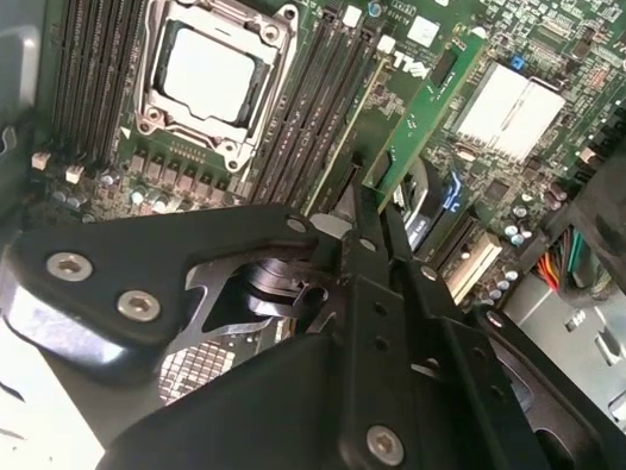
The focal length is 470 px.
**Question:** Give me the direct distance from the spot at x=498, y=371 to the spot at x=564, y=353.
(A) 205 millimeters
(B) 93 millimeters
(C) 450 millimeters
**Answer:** (A)

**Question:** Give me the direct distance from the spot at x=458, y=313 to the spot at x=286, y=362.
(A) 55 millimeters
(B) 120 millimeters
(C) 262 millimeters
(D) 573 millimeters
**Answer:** (A)

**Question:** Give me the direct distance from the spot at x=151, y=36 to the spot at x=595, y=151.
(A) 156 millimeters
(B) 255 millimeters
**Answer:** (B)

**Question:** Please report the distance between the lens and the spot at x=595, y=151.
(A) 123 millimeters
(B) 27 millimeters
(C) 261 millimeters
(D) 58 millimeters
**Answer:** (C)

